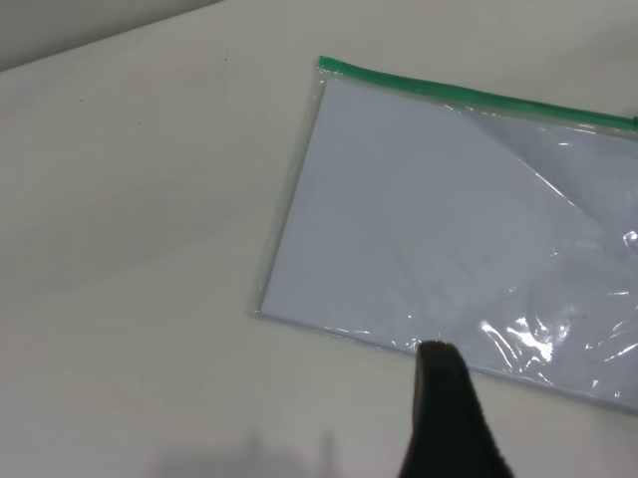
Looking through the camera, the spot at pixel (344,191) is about 490 mm away.
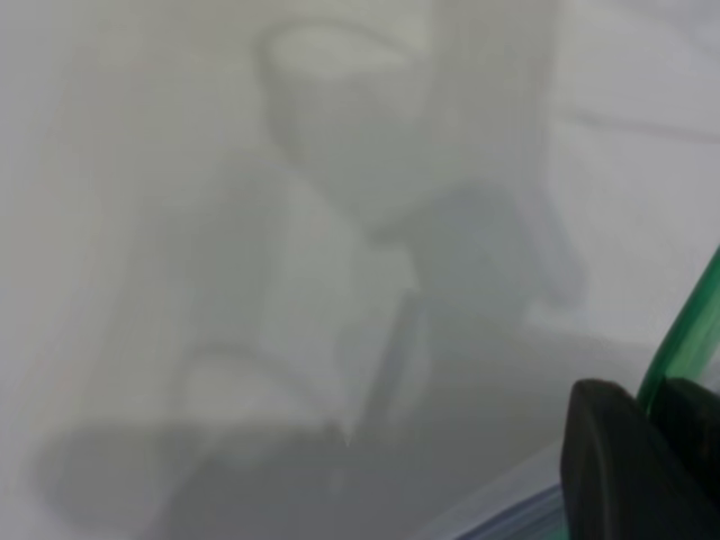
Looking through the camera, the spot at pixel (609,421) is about 114 mm away.
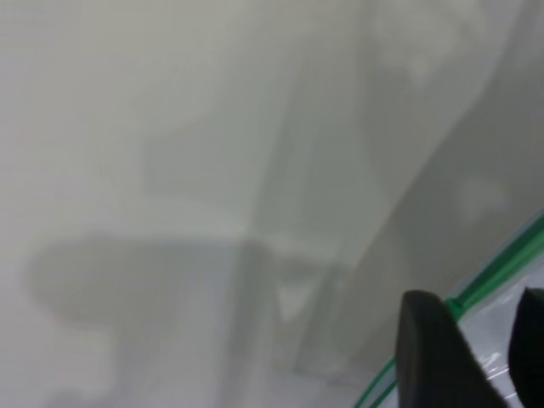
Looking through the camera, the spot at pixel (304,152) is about 225 mm away.
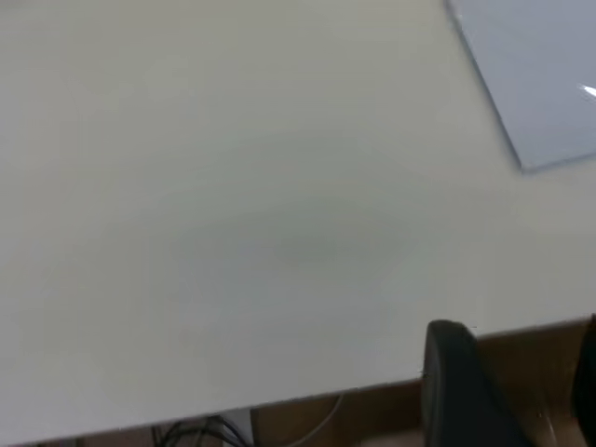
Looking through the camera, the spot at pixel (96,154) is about 542 mm away.
